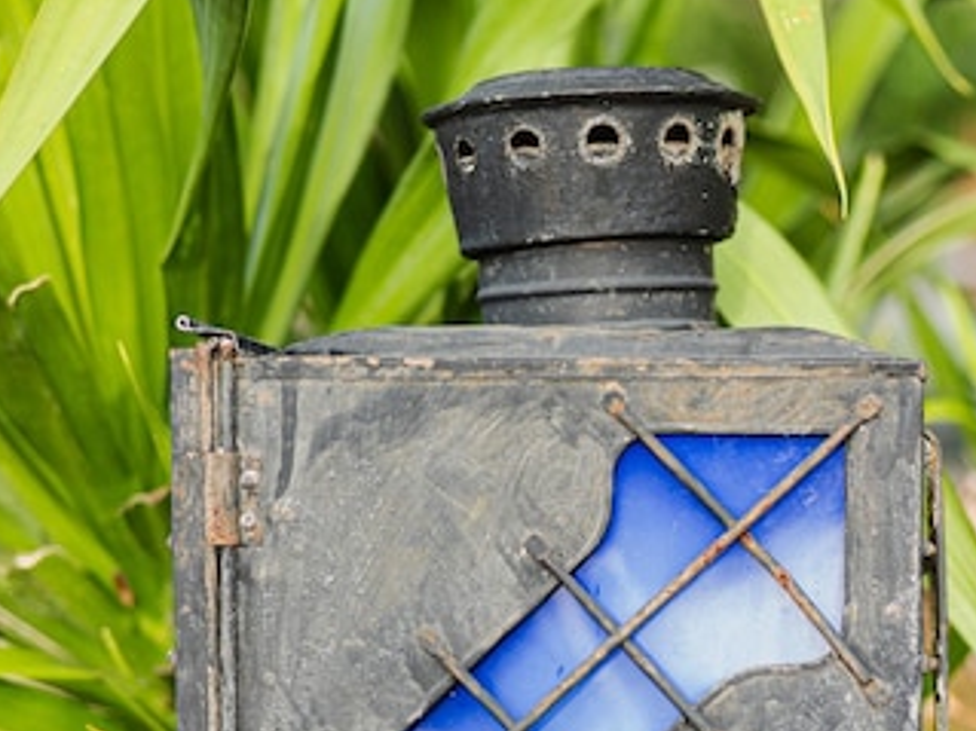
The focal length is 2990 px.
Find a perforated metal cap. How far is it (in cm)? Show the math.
Pixel: (595, 191)
Edge pixels: (451, 197), (735, 188)
Apparent size = √((735 - 451)² + (197 - 188)²) = 284 px
Actual size ≈ 9.2 cm
Depth = focal length × actual size / apparent size = 2990 × 9.2 / 284 = 96.9 cm
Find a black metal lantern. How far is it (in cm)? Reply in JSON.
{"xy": [558, 640], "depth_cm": 94.4}
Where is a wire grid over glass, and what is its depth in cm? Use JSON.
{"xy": [579, 692], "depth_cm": 94.4}
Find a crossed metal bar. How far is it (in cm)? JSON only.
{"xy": [579, 674], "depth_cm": 93.4}
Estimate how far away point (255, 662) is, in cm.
94.2
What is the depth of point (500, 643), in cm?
94.1
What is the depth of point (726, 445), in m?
0.938
